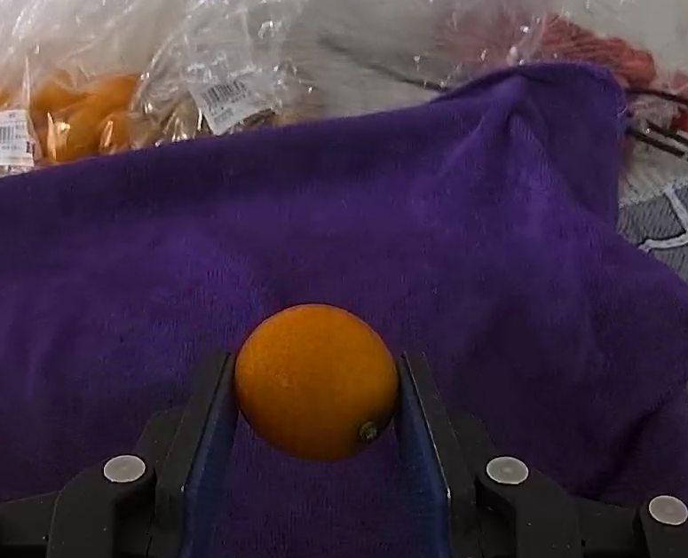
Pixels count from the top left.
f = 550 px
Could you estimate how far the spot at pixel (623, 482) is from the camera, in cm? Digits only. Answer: 13.2
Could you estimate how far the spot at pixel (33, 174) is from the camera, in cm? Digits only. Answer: 24.3
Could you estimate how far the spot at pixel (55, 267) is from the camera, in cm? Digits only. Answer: 23.9
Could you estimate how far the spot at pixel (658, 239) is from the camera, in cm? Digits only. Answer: 20.7
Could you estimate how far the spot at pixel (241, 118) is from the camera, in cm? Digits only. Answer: 26.8
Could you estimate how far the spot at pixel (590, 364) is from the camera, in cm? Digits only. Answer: 15.3
